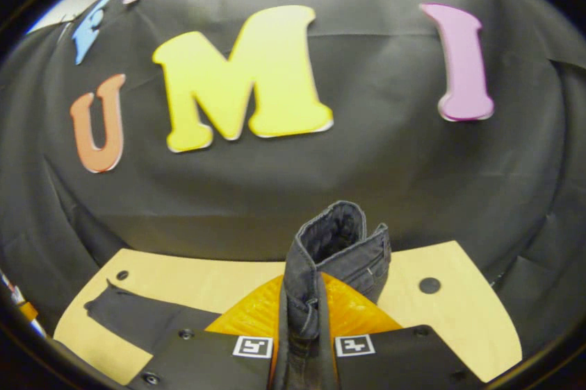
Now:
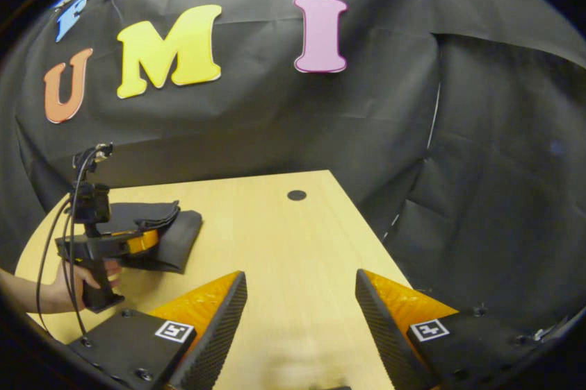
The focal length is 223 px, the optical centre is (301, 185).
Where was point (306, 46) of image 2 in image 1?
[453, 81]
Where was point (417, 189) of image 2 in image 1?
[533, 246]
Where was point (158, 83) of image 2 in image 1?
[229, 133]
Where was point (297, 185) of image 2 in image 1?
[427, 270]
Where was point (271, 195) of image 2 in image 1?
[398, 286]
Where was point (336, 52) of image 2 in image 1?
[484, 90]
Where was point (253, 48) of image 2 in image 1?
[378, 80]
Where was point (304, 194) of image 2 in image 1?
[438, 284]
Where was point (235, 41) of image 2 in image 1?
[346, 67]
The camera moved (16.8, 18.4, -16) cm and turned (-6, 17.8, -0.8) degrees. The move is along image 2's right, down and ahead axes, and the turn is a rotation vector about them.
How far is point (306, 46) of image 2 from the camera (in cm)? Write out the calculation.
Match in image 1: (453, 81)
Lens distortion: too large to triangulate
Estimated depth ≈ 52.0 cm
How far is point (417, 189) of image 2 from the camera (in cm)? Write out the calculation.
Match in image 1: (533, 246)
Lens distortion: too large to triangulate
Estimated depth ≈ 84.3 cm
